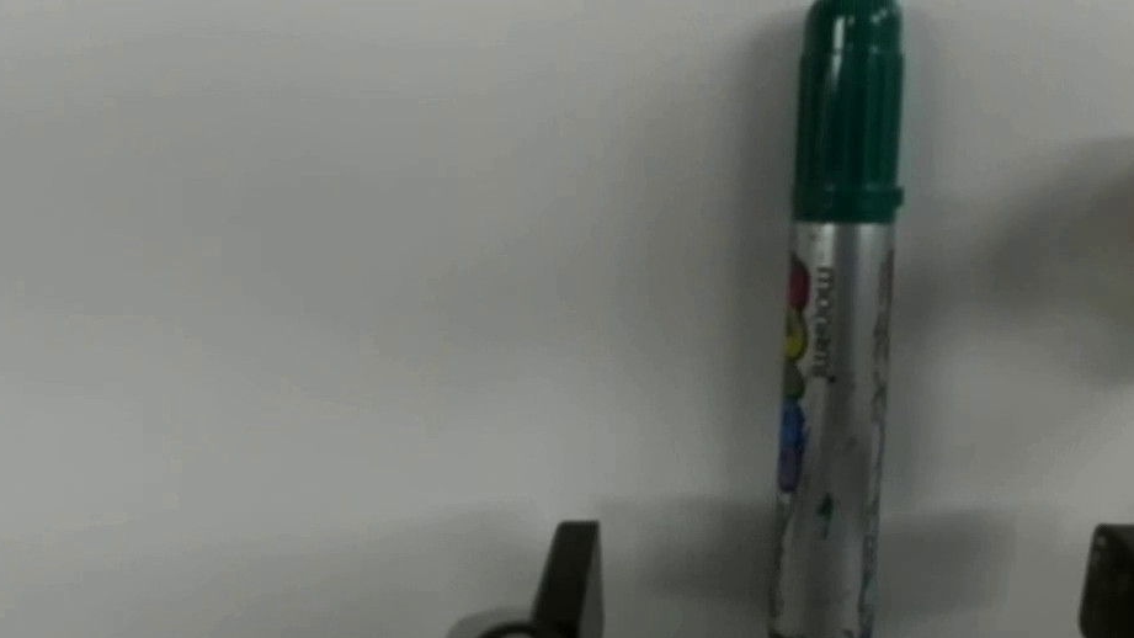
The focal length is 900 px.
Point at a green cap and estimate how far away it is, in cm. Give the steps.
Location: (852, 59)
Edge pixels: (798, 111), (900, 112)
Size in the image = sqrt((900 - 798)**2 + (112 - 111)**2) = 102 px
True size ~ 1.6 cm
Distance = focal length * true size / size in the image = 900 * 1.6 / 102 = 14.1 cm
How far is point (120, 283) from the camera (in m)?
0.160
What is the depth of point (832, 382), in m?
0.150
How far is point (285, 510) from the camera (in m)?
0.176
